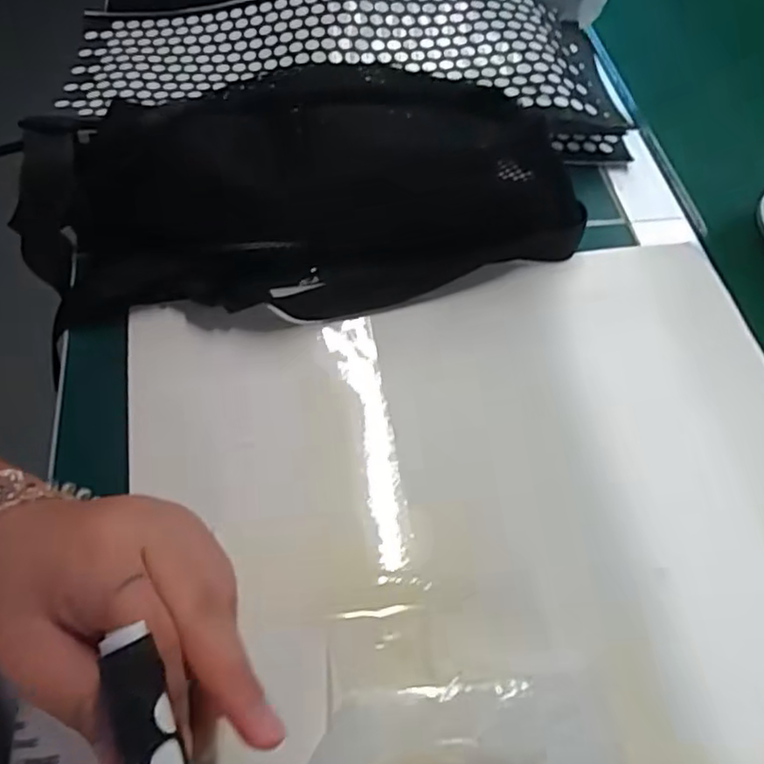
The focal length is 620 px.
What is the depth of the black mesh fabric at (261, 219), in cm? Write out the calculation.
Edges: (21, 252), (552, 144)
Real size ≈ 30.1 cm
Size in pixels = √((552 − 21)² + (252 − 144)²) = 542 px
Distance from the camera = focal length × real size / size in pixels = 620 × 30.1 / 542 = 34.4 cm
